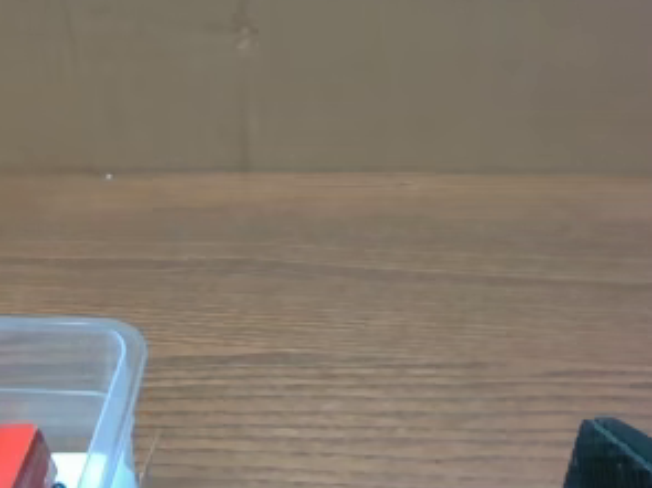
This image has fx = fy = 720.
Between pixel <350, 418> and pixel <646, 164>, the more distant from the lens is pixel <646, 164>.
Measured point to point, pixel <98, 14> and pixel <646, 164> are 18.6 in apart.
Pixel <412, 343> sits 16.9 in from the camera.
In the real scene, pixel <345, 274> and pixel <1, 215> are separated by 11.8 in, point to point.
